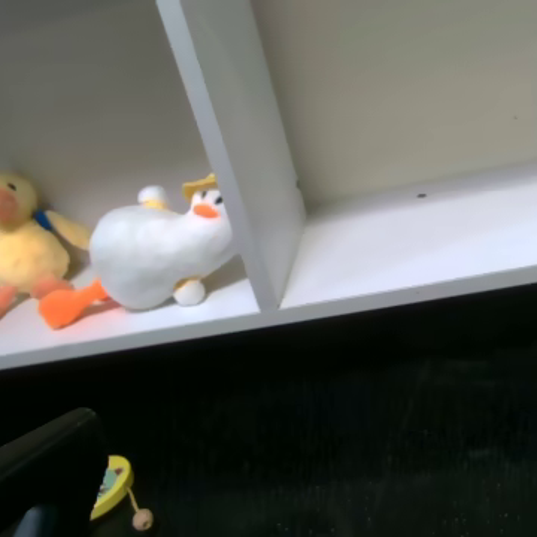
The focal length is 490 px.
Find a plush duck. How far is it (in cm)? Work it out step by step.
Pixel: (20, 246)
Edges: (4, 314), (35, 190)
Size in the image = sqrt((35 - 4)^2 + (314 - 190)^2) = 128 px
True size ≈ 11.4 cm
Depth = focal length * true size / size in the image = 490 * 11.4 / 128 = 43.6 cm
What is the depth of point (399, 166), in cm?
47.6
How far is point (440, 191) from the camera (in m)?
0.45
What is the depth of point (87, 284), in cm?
41.1
